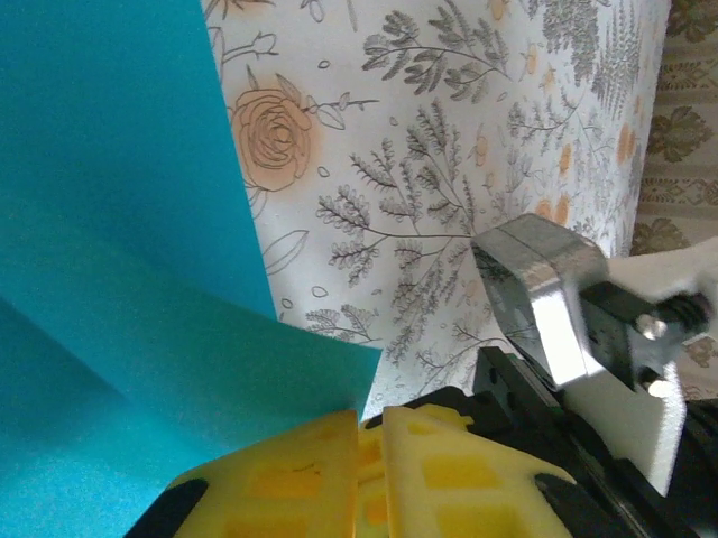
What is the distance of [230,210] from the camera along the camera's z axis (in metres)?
0.109

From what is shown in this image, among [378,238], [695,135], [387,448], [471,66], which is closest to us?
[387,448]

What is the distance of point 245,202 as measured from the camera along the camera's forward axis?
0.367 feet

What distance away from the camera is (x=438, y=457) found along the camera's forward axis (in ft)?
0.233

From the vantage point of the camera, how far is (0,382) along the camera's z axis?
0.077 metres

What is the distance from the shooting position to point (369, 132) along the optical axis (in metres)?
0.143

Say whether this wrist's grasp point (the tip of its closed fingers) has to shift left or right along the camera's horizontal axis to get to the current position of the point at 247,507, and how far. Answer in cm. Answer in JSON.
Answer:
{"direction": "left", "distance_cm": 1.7}

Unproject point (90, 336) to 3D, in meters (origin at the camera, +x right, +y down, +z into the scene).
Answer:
(-0.054, 0.013, 0.086)

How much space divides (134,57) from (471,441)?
96 millimetres

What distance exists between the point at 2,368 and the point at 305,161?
0.273 ft

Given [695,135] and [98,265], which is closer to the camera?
[98,265]

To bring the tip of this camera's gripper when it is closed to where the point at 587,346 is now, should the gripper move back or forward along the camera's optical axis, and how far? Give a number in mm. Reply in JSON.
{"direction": "forward", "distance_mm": 22}

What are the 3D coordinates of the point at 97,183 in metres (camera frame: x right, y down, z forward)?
(-0.052, -0.017, 0.085)

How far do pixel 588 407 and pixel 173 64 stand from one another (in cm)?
15.1

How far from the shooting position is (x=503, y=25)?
0.200 metres

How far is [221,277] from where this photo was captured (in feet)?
0.360

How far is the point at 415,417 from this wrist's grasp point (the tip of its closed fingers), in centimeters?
1.4

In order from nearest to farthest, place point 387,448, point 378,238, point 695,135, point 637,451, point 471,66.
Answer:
point 387,448 → point 637,451 → point 378,238 → point 471,66 → point 695,135

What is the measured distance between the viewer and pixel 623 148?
0.428 m

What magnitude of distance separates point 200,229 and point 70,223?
0.027 m

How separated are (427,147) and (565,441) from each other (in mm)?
114

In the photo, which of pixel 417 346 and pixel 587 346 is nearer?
pixel 587 346

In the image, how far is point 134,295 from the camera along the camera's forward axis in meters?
0.090

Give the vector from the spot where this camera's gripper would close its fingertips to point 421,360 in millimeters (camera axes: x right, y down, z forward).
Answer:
(24, 6, 102)

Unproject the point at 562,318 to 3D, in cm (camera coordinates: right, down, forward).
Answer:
(5.1, 1.3, 11.2)

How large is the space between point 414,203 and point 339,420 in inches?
4.15
